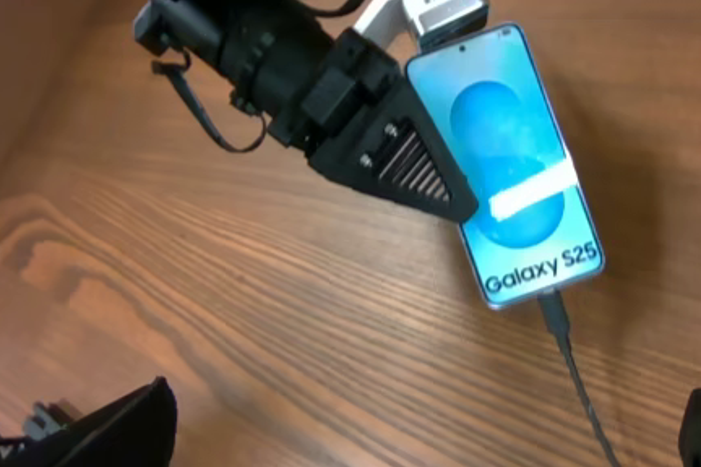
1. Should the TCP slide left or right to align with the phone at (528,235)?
Right
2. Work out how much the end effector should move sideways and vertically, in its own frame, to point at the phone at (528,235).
5.1 cm to the right, 5.0 cm down
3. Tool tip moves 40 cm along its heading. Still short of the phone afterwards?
Nope
